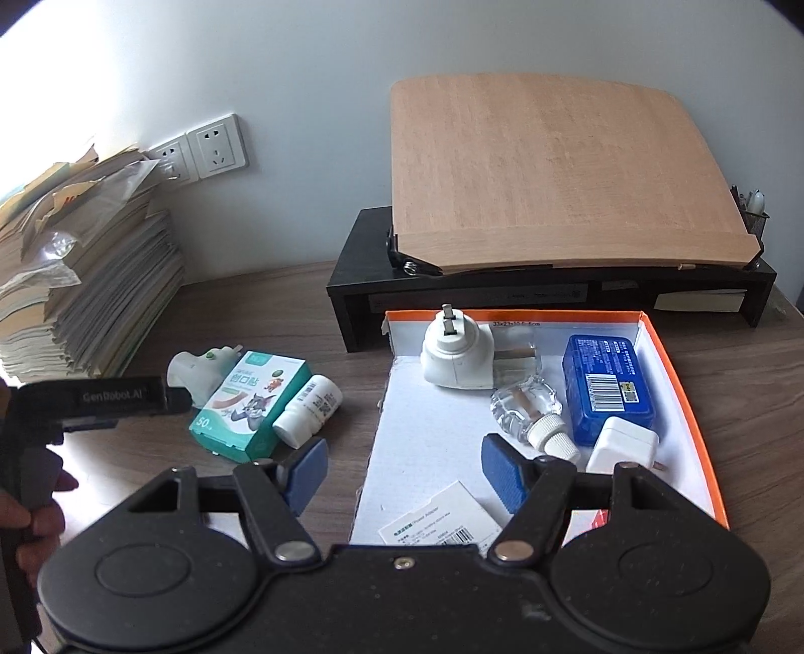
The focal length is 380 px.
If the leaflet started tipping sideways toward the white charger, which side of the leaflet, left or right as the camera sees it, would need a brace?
Right.
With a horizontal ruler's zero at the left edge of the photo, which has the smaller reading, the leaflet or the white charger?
The leaflet.
